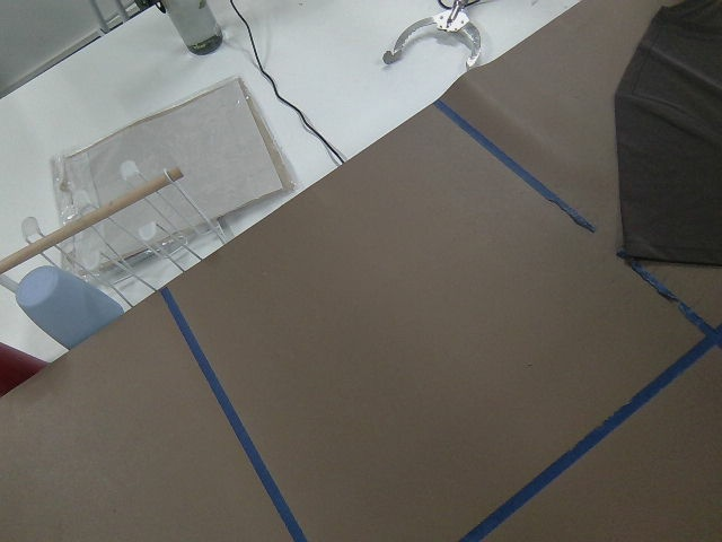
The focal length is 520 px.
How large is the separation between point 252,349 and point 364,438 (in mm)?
153

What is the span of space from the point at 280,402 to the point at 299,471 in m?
0.07

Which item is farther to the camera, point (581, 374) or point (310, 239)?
point (310, 239)

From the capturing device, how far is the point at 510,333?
0.51 m

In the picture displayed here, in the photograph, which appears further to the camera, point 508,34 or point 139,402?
point 508,34

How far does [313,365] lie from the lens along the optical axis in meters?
0.53

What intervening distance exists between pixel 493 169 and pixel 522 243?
100 mm

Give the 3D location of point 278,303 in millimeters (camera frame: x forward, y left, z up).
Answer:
(570, 91, -32)

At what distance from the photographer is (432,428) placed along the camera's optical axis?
0.48 meters

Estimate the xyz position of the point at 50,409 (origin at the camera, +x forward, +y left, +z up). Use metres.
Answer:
(0.564, 0.336, -0.146)

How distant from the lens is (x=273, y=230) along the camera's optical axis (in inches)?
24.18

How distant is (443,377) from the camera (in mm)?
500

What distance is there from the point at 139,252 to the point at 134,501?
37.3 cm

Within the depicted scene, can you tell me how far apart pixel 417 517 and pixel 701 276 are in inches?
13.64

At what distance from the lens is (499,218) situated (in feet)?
1.85

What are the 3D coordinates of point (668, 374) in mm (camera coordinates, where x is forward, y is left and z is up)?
(463, -271, -89)

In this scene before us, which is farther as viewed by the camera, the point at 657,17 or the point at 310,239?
the point at 657,17

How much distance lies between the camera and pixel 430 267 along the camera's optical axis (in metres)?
0.56

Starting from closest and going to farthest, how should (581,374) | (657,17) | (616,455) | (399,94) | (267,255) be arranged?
(616,455), (581,374), (267,255), (657,17), (399,94)

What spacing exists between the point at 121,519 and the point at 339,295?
0.30 meters

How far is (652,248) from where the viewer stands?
1.694 ft

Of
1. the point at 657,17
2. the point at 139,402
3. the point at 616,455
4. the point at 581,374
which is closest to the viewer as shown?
the point at 616,455

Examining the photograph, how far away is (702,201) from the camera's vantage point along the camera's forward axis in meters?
0.53
